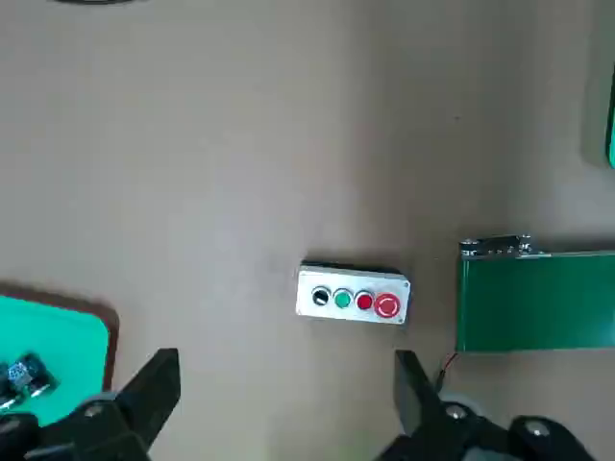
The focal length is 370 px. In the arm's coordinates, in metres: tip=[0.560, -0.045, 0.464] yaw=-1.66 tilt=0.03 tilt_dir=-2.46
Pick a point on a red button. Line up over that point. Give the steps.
Red button: pixel (387, 303)
Going straight down, the gripper lands at: (302, 224)
Error right in the picture ~ 0.125 m
Error up in the picture ~ -0.108 m
Picture right, in the arm's axes = (cos(yaw), sin(yaw)) = (cos(-1.66), sin(-1.66)) = (-0.089, -0.996)
Picture up, in the arm's axes = (-sin(yaw), cos(yaw)) = (0.996, -0.089)
Move = error right * picture right + error up * picture up = 0.125 * (-0.089, -0.996) + (-0.108) * (0.996, -0.089) = (-0.119, -0.115) m
Goal = tip + move = (0.560, -0.045) + (-0.119, -0.115) = (0.441, -0.160) m
Length of the move = sqrt((-0.119)**2 + (-0.115)**2) = 0.165 m
Lined up already (within 0.02 m)? 0.165 >= 0.02, so no
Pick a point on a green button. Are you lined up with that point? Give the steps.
Green button: pixel (342, 298)
Going straight down, the gripper lands at: (302, 224)
Error right in the picture ~ 0.059 m
Error up in the picture ~ -0.103 m
Picture right, in the arm's axes = (cos(yaw), sin(yaw)) = (cos(-1.66), sin(-1.66)) = (-0.089, -0.996)
Picture up, in the arm's axes = (-sin(yaw), cos(yaw)) = (0.996, -0.089)
Move = error right * picture right + error up * picture up = 0.059 * (-0.089, -0.996) + (-0.103) * (0.996, -0.089) = (-0.108, -0.050) m
Goal = tip + move = (0.560, -0.045) + (-0.108, -0.050) = (0.452, -0.095) m
Length of the move = sqrt((-0.108)**2 + (-0.050)**2) = 0.119 m
Lined up (within 0.02 m)? 0.119 >= 0.02, so no
